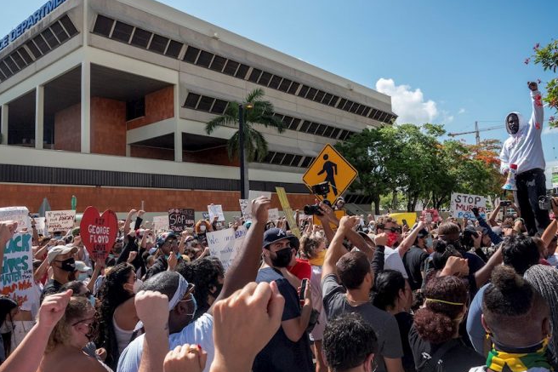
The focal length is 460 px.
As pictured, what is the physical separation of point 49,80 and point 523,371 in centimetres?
3185

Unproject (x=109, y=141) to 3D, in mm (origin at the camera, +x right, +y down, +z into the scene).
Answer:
(-12387, -3230, 33056)

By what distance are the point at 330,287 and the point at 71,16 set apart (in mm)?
27788

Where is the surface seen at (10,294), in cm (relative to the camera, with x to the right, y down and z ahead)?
(-281, 114, 476)

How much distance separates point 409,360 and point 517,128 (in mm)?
3577

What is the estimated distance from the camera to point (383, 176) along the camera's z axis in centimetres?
4077

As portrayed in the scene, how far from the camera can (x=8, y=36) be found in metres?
32.2

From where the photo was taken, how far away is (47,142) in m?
41.4

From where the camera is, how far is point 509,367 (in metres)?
1.79

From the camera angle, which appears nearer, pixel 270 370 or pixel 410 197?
pixel 270 370

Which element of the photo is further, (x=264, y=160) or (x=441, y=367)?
(x=264, y=160)

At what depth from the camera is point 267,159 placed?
37.5 metres

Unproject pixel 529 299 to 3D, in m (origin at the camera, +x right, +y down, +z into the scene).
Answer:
(1.04, 0.47, 1.90)

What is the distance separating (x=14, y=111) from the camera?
36428 mm

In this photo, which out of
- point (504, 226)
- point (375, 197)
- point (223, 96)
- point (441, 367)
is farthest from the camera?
point (375, 197)

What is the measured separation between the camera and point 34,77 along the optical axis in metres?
29.8

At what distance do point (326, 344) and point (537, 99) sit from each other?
437 cm

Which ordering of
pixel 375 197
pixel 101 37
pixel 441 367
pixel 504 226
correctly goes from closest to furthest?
pixel 441 367
pixel 504 226
pixel 101 37
pixel 375 197

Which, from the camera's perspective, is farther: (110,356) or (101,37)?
(101,37)

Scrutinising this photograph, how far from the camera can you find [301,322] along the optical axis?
125 inches

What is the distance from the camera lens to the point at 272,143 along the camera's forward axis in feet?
123

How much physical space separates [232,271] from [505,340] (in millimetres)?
1319

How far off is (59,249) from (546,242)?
491cm
